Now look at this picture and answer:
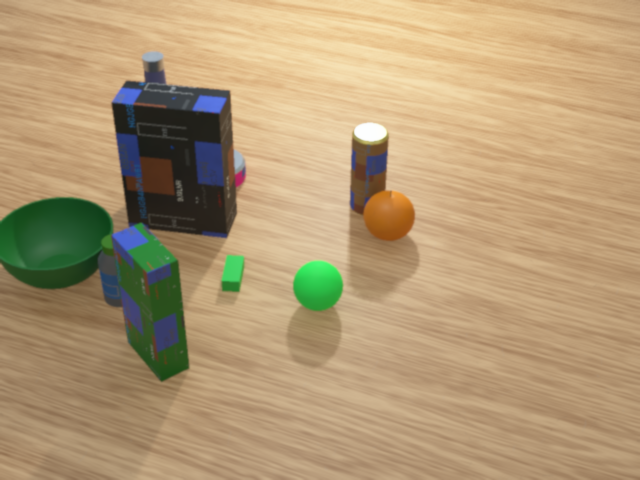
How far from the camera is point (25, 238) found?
1.387m

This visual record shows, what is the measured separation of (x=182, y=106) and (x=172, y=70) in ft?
1.757

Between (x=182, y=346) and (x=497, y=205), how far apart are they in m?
0.563

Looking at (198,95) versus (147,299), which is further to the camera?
(198,95)

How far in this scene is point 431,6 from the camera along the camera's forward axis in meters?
2.048

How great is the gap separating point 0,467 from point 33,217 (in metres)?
0.406

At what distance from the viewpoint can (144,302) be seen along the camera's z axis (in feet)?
3.765

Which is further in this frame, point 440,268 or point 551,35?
point 551,35

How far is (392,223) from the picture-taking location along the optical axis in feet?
4.560

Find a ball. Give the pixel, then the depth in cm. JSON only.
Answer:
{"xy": [318, 285], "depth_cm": 127.1}

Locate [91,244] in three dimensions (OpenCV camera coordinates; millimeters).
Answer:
(-323, 6, 1397)

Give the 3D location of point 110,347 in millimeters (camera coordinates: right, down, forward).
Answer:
(-267, 137, 1258)

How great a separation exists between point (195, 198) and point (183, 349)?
0.274 metres

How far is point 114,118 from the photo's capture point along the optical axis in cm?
133.8

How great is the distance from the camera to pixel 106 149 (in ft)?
5.305

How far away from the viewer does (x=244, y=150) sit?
1.618 meters

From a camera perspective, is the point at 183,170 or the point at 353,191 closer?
the point at 183,170

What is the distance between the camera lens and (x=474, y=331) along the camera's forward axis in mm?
1287

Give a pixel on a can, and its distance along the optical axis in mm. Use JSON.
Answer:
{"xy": [367, 164], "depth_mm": 1418}
